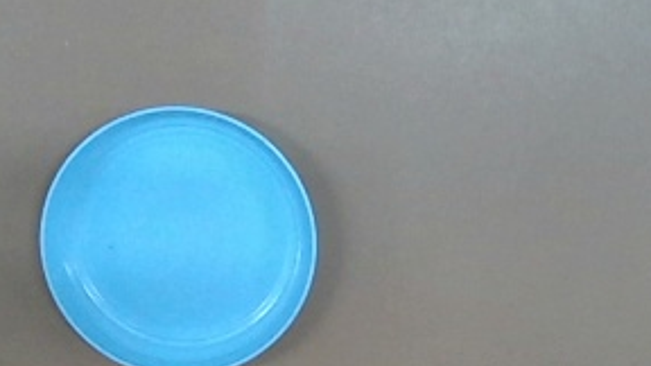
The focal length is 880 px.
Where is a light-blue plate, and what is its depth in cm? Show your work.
Location: (179, 238)
Edge pixels: (41, 241), (315, 241)
Span in the image = 315 - 41 = 274 px
Physical span ≈ 19.9 cm
Depth = focal length · physical span / span in the image = 880 · 19.9 / 274 = 63.9 cm
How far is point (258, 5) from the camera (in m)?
0.624
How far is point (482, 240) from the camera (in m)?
0.645
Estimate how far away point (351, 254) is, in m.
0.647
